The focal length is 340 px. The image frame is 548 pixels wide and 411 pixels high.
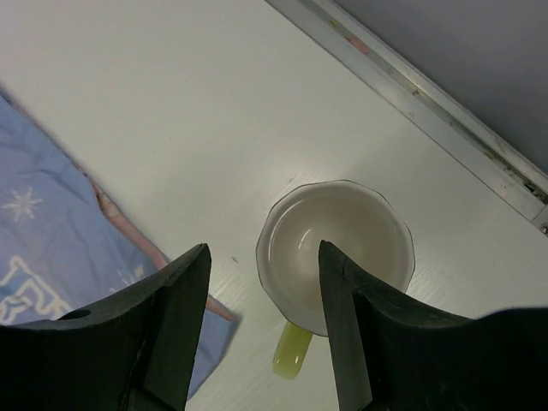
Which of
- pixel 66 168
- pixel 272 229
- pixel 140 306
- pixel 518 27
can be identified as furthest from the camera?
pixel 66 168

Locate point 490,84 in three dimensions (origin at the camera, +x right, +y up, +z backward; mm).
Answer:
(174, 100, -271)

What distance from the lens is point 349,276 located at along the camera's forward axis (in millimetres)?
103

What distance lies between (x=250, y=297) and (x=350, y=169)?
14.1 centimetres

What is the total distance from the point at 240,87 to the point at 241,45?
0.042 m

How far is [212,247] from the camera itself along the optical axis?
11.69 inches

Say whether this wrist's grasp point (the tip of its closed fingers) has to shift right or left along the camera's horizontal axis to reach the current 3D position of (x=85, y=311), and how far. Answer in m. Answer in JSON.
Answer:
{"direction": "left", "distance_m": 0.040}

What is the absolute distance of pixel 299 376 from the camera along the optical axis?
27.7 cm

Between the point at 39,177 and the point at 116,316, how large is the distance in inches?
12.24

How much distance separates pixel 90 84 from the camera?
1.073ft

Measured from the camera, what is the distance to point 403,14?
283mm

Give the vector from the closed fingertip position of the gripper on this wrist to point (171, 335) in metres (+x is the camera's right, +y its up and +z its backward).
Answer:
(-0.024, -0.016, 0.055)

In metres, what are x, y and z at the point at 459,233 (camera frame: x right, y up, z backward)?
(0.154, -0.021, -0.281)

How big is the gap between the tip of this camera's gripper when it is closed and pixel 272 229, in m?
0.037

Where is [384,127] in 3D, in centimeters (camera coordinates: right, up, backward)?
(9.7, 7.2, -29.9)

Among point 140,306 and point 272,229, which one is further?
point 272,229

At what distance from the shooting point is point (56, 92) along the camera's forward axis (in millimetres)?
329

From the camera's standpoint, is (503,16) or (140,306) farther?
(503,16)

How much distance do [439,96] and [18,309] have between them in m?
0.428

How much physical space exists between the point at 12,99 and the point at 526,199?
487mm

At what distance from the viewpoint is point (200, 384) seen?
0.282 metres

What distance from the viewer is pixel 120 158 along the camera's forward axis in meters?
0.314

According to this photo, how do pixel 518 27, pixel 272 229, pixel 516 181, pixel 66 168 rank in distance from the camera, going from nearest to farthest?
1. pixel 272 229
2. pixel 518 27
3. pixel 516 181
4. pixel 66 168

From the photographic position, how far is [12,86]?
0.333 metres

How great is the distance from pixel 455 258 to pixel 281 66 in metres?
0.228

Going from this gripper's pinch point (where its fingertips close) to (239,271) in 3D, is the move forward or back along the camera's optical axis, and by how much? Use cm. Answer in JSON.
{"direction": "forward", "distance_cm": 14.3}

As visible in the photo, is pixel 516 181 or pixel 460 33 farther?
pixel 516 181
